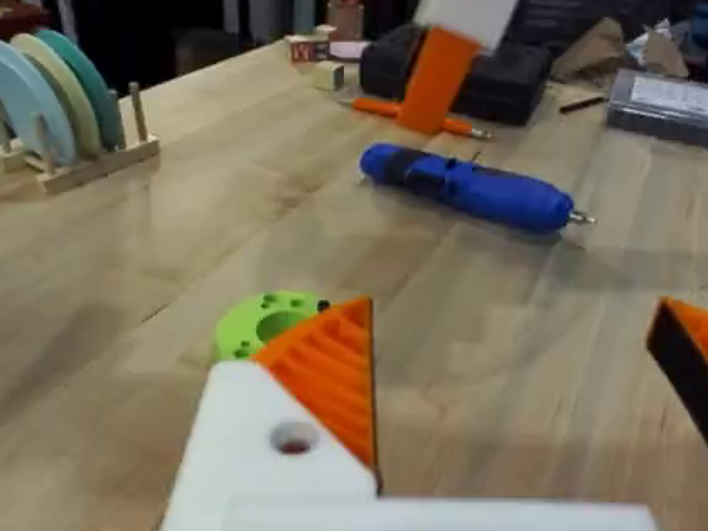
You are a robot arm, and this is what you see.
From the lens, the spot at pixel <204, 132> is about 0.708 m away.
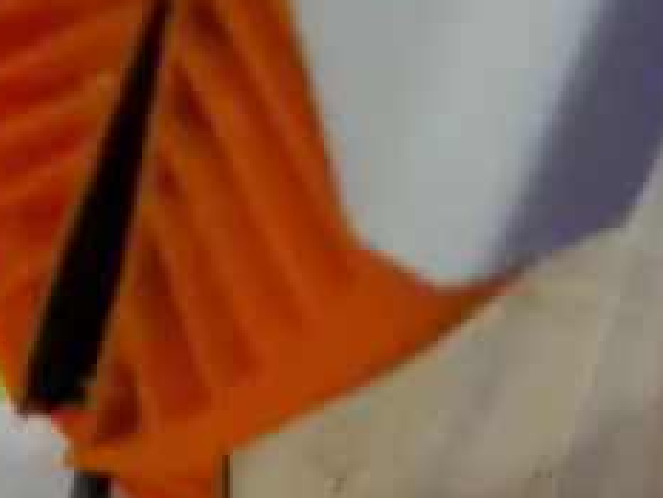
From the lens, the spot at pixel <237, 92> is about 0.113 m away.
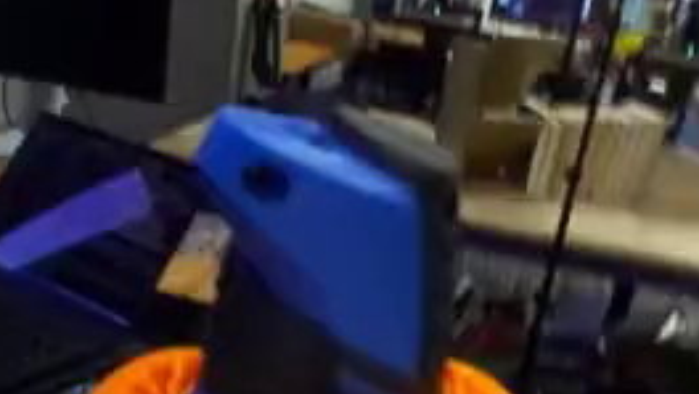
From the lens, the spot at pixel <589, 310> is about 2.984 m away.
